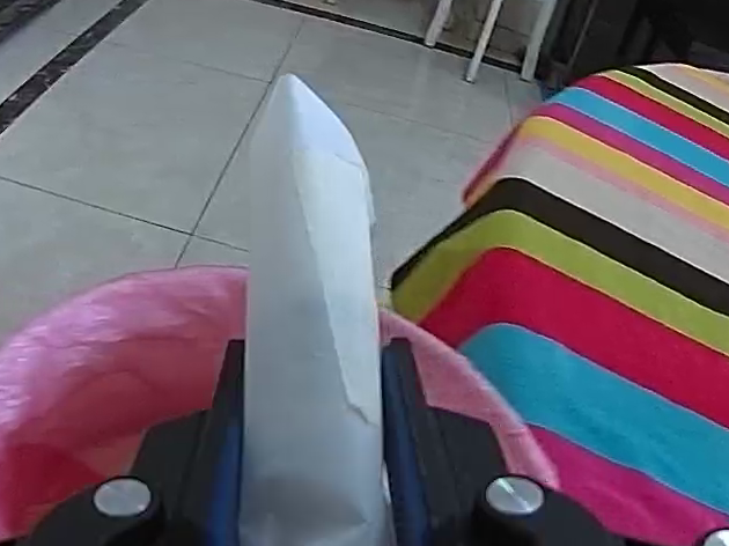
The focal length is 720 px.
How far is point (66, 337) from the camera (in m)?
0.268
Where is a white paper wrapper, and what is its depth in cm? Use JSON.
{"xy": [313, 495], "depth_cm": 9.4}
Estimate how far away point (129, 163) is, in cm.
171.9
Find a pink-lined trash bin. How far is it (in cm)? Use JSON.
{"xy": [56, 411], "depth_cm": 28.4}
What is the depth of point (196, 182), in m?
1.718
